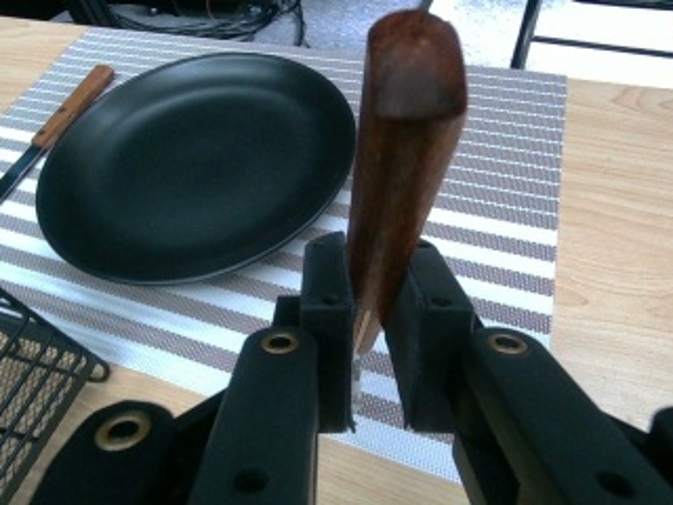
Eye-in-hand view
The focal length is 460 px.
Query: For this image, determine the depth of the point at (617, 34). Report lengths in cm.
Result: 138.8
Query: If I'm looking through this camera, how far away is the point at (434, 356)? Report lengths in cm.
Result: 7.8
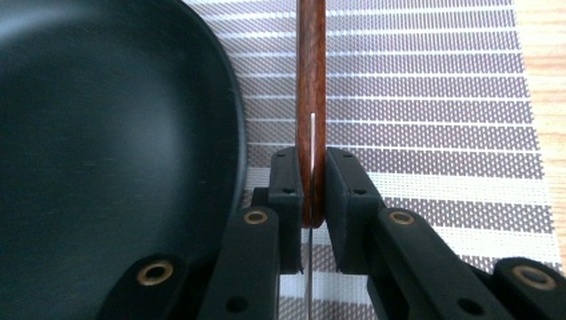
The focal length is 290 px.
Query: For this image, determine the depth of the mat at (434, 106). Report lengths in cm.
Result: 13.7
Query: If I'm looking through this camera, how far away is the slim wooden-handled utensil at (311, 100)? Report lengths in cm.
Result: 9.6
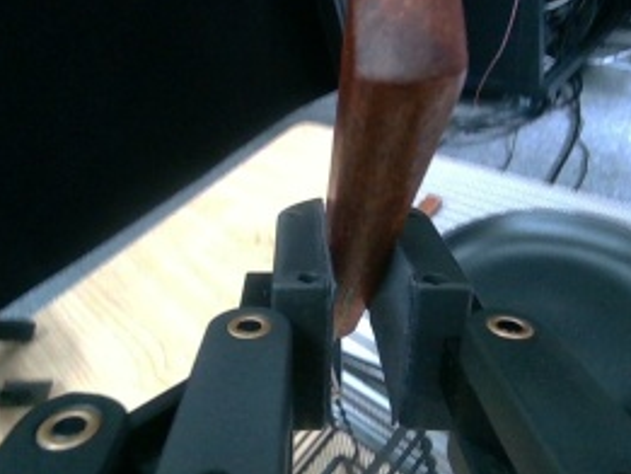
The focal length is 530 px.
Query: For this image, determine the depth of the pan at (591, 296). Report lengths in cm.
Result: 38.3
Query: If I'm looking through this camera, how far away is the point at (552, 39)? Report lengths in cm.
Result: 171.4
